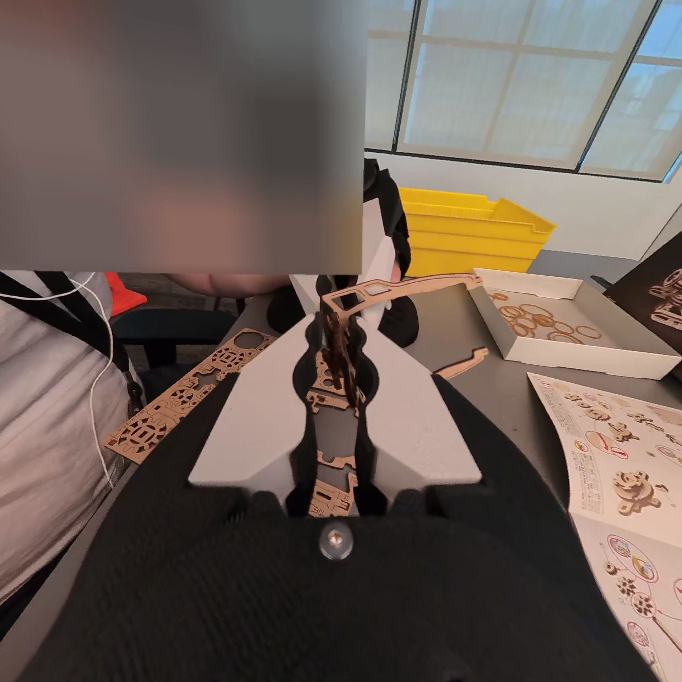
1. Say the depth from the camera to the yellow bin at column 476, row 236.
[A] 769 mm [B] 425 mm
[B]
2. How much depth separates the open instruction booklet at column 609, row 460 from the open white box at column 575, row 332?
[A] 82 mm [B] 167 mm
[B]
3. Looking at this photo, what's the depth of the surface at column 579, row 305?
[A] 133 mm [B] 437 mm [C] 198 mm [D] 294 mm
[B]
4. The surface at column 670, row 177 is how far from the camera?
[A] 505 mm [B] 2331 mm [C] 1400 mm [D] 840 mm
[B]
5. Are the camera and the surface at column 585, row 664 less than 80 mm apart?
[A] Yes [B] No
[A]
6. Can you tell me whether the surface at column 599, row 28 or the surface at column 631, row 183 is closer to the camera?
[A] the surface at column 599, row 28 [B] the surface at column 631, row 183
[A]
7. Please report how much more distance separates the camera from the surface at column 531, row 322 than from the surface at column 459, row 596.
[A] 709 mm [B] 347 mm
[B]
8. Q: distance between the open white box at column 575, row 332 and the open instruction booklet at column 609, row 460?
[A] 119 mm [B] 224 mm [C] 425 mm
[B]
